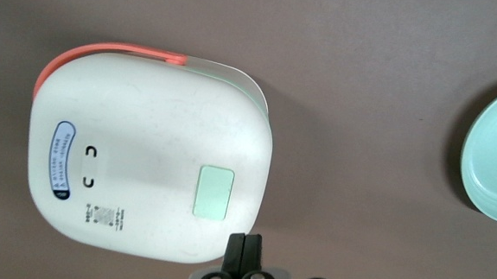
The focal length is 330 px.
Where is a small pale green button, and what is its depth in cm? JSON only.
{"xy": [214, 187], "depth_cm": 25.0}
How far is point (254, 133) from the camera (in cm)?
24.6
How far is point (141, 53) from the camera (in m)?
0.263
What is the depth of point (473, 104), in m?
0.417
